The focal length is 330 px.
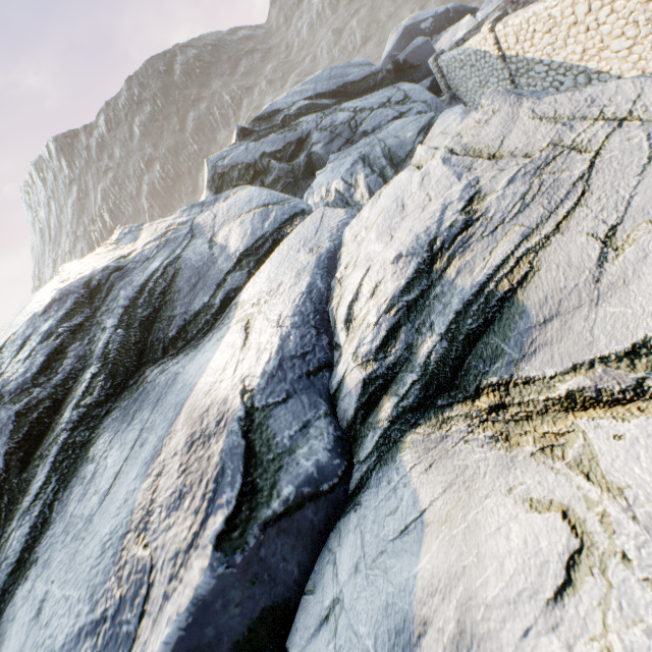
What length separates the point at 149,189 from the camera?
75.7m

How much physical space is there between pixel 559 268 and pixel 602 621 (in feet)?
7.72

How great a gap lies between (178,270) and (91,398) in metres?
4.22

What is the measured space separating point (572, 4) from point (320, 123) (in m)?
10.6

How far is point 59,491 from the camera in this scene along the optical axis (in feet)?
18.7

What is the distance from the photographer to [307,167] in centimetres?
1572

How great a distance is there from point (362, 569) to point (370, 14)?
77.9 meters

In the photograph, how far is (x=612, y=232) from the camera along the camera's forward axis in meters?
2.57

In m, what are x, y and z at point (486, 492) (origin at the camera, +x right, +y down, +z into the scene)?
(1.20, 1.25, 2.45)

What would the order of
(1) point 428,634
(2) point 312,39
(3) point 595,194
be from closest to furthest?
1. (1) point 428,634
2. (3) point 595,194
3. (2) point 312,39

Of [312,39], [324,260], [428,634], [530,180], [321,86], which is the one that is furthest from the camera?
[312,39]

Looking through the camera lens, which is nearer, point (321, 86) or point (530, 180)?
point (530, 180)

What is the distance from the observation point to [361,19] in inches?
2258

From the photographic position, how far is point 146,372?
289 inches

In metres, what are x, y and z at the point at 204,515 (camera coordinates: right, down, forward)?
(-1.22, 1.91, 3.27)

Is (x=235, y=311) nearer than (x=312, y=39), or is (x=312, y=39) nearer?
(x=235, y=311)

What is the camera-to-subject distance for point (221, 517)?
10.3 ft

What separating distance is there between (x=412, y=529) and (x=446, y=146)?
4.63 m

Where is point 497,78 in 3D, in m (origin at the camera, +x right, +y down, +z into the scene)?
(6.82, -9.82, 12.95)

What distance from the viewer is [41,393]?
6953mm

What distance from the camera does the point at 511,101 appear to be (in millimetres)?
3973

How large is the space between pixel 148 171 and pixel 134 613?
92708mm

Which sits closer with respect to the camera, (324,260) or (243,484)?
(243,484)
